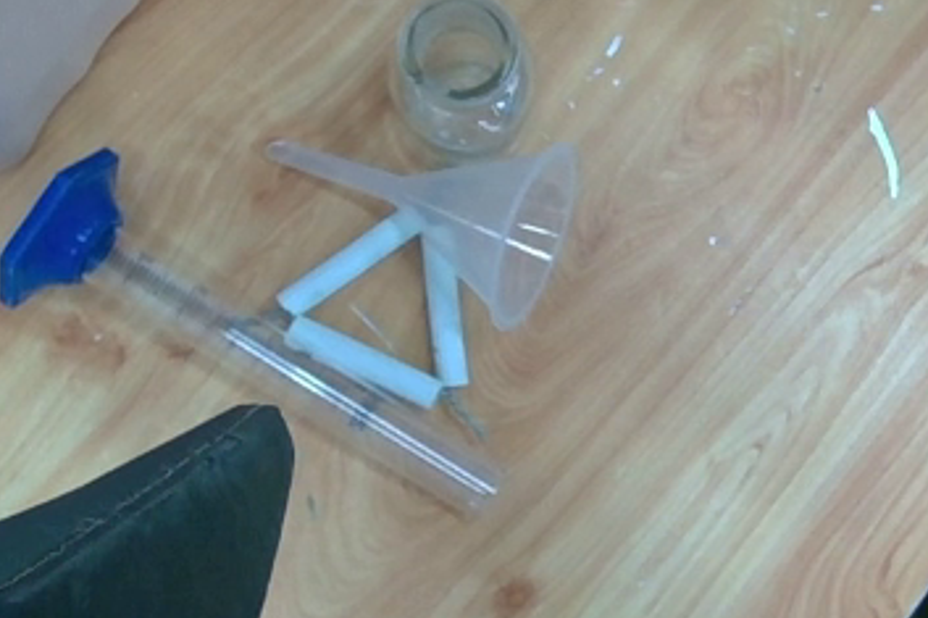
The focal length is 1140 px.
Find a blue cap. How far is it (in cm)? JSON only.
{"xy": [64, 237], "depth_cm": 34.6}
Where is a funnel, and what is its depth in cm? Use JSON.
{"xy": [498, 203], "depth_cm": 36.9}
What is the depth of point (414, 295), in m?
0.39
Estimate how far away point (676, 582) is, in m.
0.40
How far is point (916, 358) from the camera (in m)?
0.41
